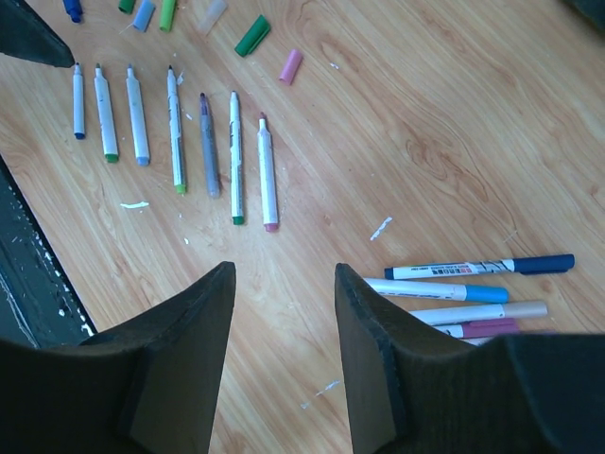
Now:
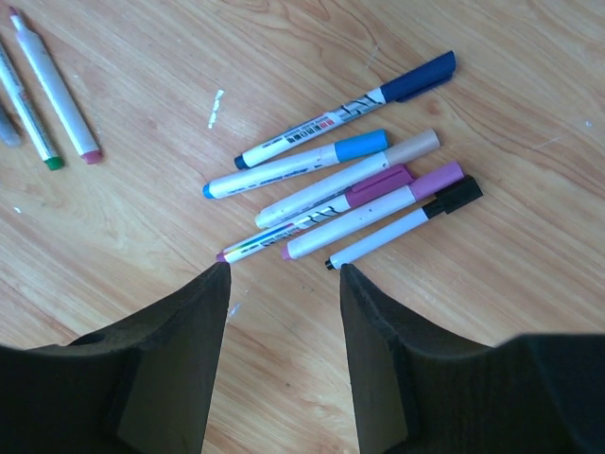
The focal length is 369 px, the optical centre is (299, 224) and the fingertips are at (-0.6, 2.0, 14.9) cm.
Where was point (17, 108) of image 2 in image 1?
[232, 174]
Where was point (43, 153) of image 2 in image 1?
[235, 211]
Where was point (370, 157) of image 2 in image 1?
[489, 305]
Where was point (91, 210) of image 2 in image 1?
[247, 263]
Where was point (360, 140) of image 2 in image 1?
[486, 290]
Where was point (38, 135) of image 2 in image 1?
[237, 198]
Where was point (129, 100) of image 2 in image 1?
[316, 198]
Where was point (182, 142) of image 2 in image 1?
[345, 241]
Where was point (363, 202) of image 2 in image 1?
[475, 336]
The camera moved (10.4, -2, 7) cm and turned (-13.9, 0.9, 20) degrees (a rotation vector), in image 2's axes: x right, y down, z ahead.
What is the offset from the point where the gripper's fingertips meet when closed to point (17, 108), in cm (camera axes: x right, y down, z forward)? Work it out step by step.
Same point in image 1: (232, 174)
Lens distortion: small
Without the rotation = (232, 174) rotated by (13.9, -0.9, -20) degrees = (192, 109)
Shift in x = 192 - 17 = 175 px
Pixels from centre = 192 - 299 = -107 px
Depth = (focal length × move right - pixels from centre × move ahead) / shift = (369 × 10.4 - (-107) × 7) / 175 = (3837.6 - (-749)) / 175 = 4586.6 / 175 = 26.2 cm
Right of the camera ≈ -20.3 cm
Down from the camera ≈ -8.4 cm
From the fingertips = (right, down, depth) - fingertips = (-20.3, -8.4, 26.2) - (-0.6, 2.0, 14.9) = (-19.7, -10.4, 11.3) cm
Would the fingertips close on that exact spot? no
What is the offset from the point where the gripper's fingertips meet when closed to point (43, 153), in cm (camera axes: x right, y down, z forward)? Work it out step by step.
Same point in image 1: (235, 211)
Lens distortion: small
Without the rotation = (235, 211) rotated by (13.9, -0.9, -20) degrees = (211, 146)
Shift in x = 211 - 43 = 168 px
Pixels from centre = 211 - 299 = -88 px
Depth = (focal length × move right - pixels from centre × move ahead) / shift = (369 × 10.4 - (-88) × 7) / 168 = (3837.6 - (-616)) / 168 = 4453.6 / 168 = 26.5 cm
Right of the camera ≈ -18.6 cm
Down from the camera ≈ -5.2 cm
From the fingertips = (right, down, depth) - fingertips = (-18.6, -5.2, 26.5) - (-0.6, 2.0, 14.9) = (-18.0, -7.2, 11.6) cm
Would the fingertips close on that exact spot? no
